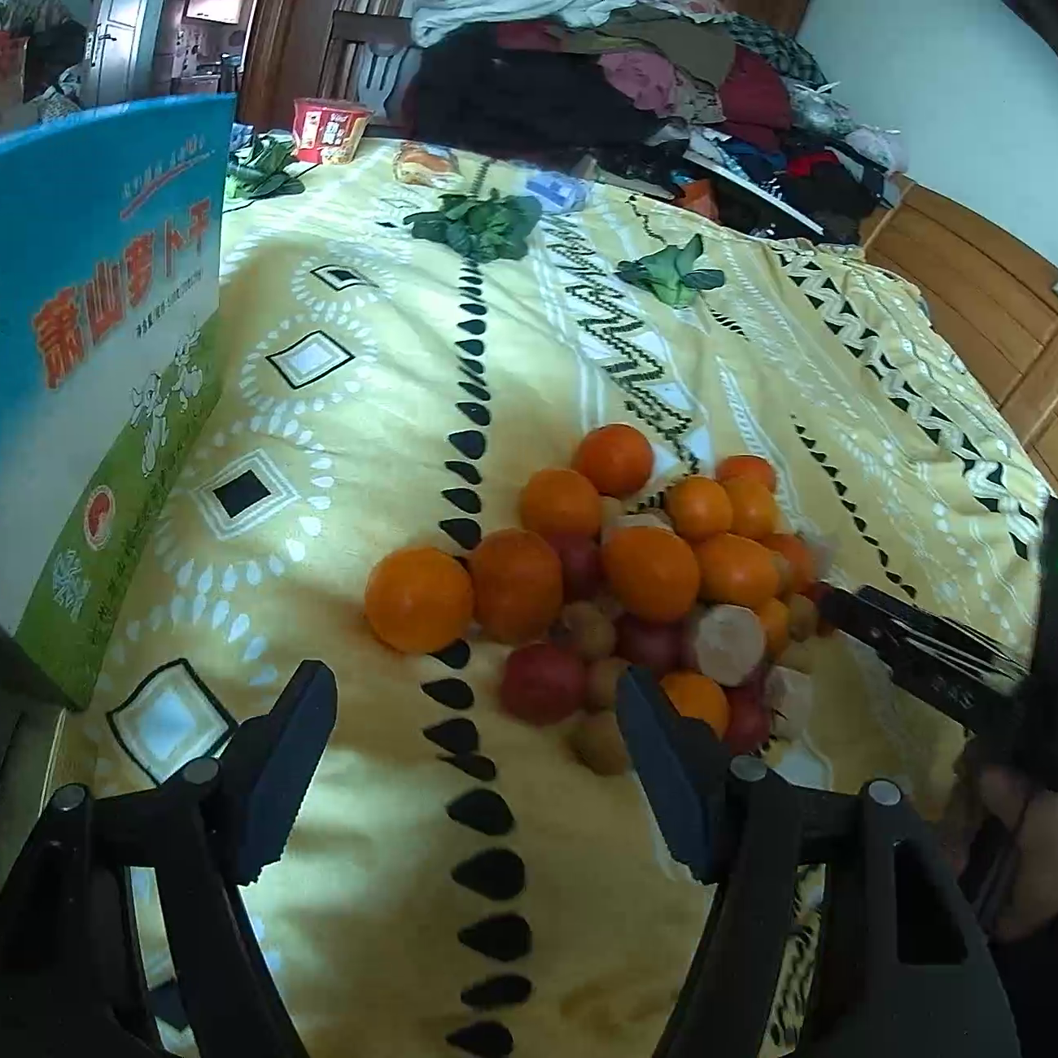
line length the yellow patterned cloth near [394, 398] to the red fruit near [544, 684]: 15 centimetres.
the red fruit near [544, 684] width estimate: 3 centimetres.
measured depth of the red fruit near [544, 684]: 16 centimetres.
